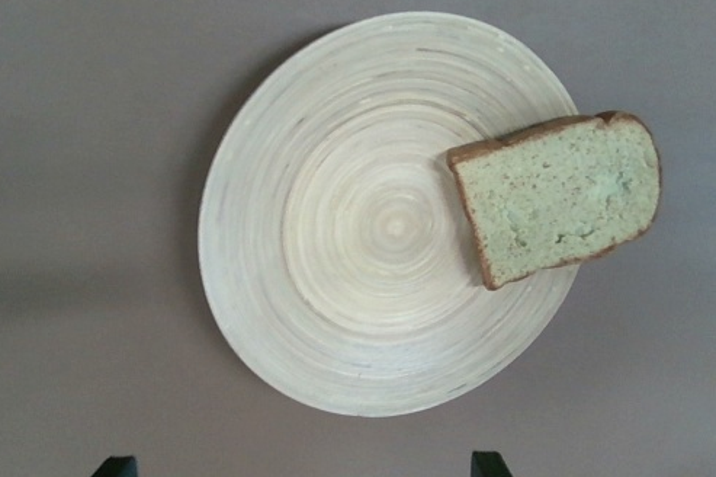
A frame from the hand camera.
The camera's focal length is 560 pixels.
Measured across, the bread near [559, 191] comes to 13.9 cm.
The camera is separated from the dark brown crust near [539, 130] by 40.1 cm.
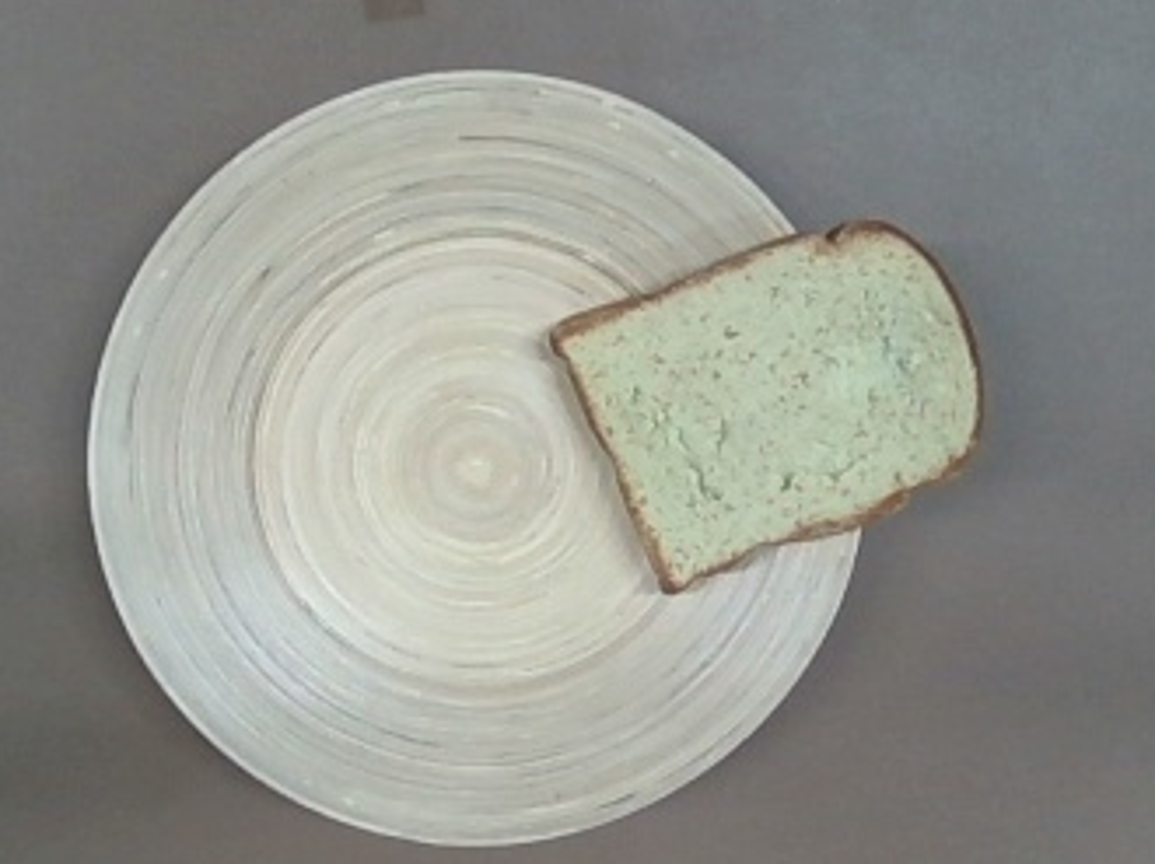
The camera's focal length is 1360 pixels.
The camera is separated from the plate by 55.7 cm.
